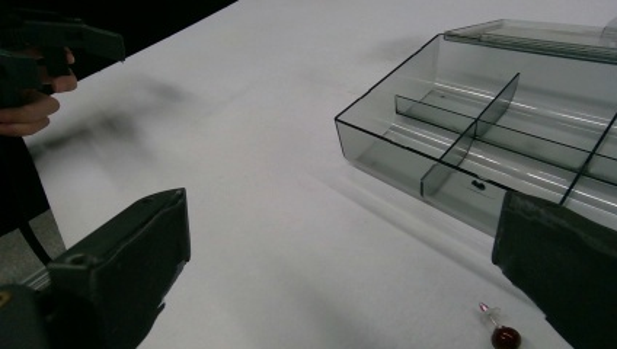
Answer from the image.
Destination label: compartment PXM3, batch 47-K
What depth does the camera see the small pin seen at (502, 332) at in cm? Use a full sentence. Seen from the camera, the small pin seen at (502, 332) lies at a depth of 13 centimetres.
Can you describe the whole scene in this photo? A clear plastic box with dividers sits on a white table, with a small object with a dark red round end lying nearby. Two dark gripper fingers reach in from the left and right edges. At the upper left, a hand is partly visible holding a dark device.
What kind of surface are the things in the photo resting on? They are resting on a plain, smooth white tabletop.
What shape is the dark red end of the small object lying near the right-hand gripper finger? Round, like a bead
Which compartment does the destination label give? Compartment PXM3
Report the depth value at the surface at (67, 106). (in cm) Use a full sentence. From the lens, the surface at (67, 106) is about 45 centimetres away.
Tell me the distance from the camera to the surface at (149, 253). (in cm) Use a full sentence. The z-distance from the camera to the surface at (149, 253) is 7 centimetres.
